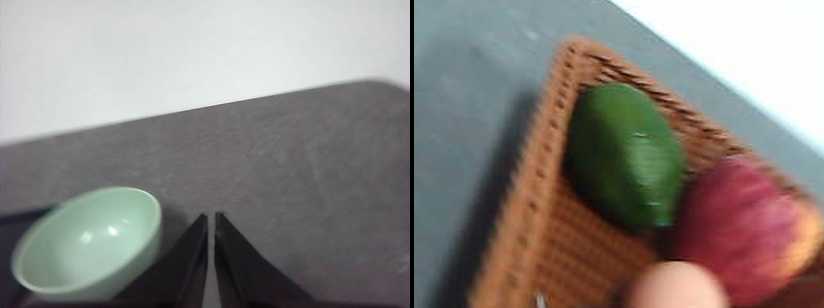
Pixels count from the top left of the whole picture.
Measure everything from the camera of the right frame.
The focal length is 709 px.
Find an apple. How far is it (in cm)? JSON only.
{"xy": [746, 232], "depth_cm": 35.0}
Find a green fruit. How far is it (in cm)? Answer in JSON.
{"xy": [626, 157], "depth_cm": 35.8}
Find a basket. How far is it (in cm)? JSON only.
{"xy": [510, 263], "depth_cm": 22.2}
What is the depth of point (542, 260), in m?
0.325
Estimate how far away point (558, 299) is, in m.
0.312
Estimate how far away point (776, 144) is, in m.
0.701
